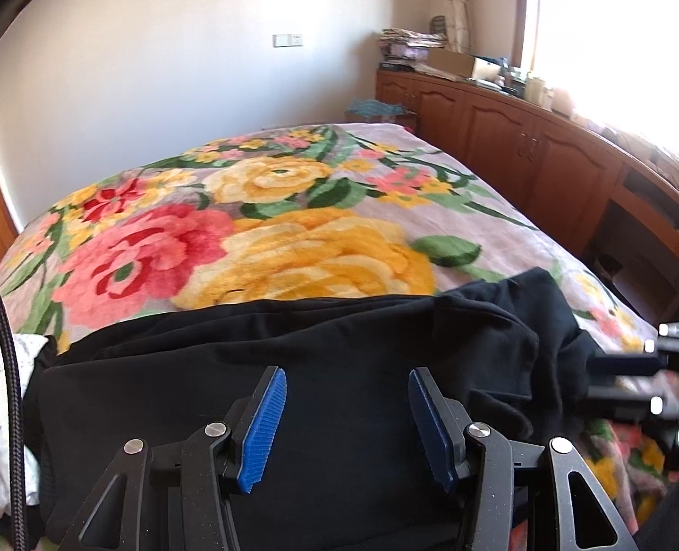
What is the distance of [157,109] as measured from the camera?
3.671ft

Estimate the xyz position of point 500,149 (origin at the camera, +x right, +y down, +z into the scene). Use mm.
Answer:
(653, -534, 999)

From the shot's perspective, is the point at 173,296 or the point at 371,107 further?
the point at 371,107

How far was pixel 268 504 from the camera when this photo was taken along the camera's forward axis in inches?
5.43

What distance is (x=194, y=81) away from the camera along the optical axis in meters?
1.126

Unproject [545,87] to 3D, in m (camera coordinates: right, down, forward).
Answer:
(0.840, -0.811, 0.799)

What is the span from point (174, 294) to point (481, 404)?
342 millimetres

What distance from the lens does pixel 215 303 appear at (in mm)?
310

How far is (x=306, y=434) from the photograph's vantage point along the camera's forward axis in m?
0.174

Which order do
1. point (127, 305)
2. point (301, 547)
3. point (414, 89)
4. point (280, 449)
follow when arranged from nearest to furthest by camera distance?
1. point (301, 547)
2. point (280, 449)
3. point (127, 305)
4. point (414, 89)

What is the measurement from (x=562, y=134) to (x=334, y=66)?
4.145 ft

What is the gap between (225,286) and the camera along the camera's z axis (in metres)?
0.325

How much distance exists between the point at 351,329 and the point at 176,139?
1550 mm

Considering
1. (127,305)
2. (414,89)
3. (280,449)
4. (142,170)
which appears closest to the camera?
(280,449)

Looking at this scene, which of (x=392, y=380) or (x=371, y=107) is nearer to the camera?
(x=392, y=380)

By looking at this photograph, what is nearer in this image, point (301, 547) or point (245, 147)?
point (301, 547)

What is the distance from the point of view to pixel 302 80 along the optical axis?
1375mm

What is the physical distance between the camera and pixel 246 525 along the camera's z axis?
12.7 cm

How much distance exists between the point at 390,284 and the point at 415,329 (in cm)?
11.1

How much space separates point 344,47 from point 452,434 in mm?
1871

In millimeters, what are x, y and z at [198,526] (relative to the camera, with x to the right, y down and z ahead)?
(-29, 50, 38)

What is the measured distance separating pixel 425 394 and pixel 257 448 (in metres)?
0.057

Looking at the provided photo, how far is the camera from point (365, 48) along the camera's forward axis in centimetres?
137.4
